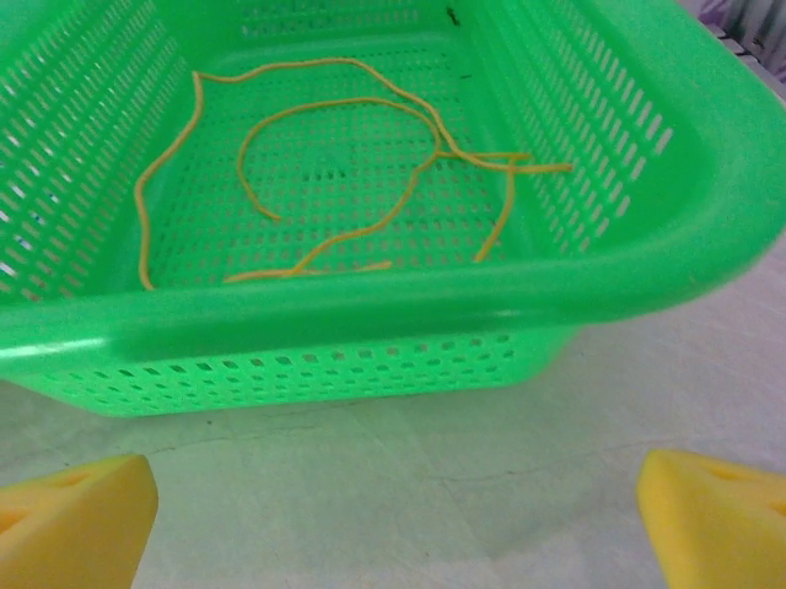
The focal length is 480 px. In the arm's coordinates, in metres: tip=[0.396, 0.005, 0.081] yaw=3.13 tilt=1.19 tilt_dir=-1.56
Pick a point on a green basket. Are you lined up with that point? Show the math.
Green basket: pixel (618, 88)
Going straight down, the gripper lands at: (409, 566)
Gap right in the image ≈ 0.078 m
Gap up in the image ≈ 0.123 m
Image right, in the arm's axes = (cos(yaw), sin(yaw)) = (cos(3.13), sin(3.13)) = (-1.000, 0.012)
Image up, in the arm's axes = (-sin(yaw), cos(yaw)) = (-0.012, -1.000)
Move = gap right · image right + gap up · image up = 0.078 · (-1.000, 0.012) + 0.123 · (-0.012, -1.000) = (-0.079, -0.122) m
New position = tip + move = (0.396, 0.005) + (-0.079, -0.122) = (0.317, -0.117) m
Distance to move = √((-0.079)² + (-0.122)²) = 0.145 m
Lined up (within 0.02 m)? 0.145 ≥ 0.02, so no
